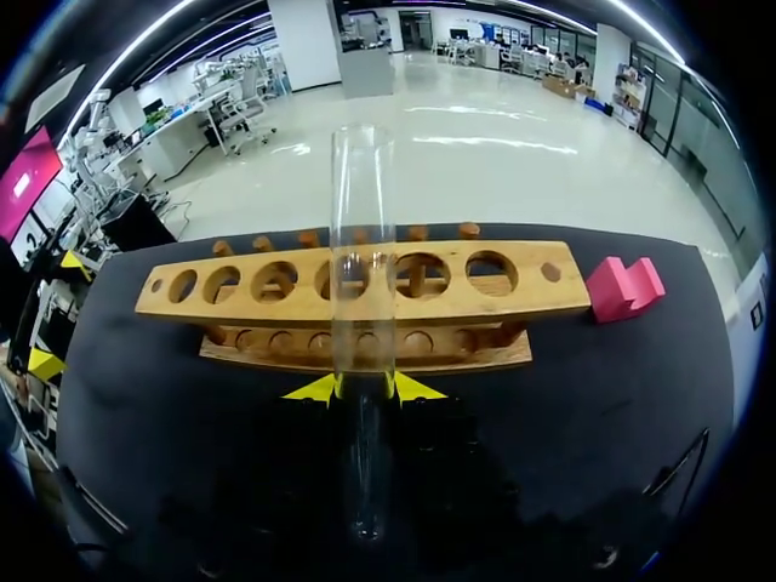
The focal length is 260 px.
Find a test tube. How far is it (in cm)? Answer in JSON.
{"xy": [361, 235], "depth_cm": 9.0}
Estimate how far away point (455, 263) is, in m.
0.094
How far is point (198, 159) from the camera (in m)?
2.563
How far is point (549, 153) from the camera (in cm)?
174.6
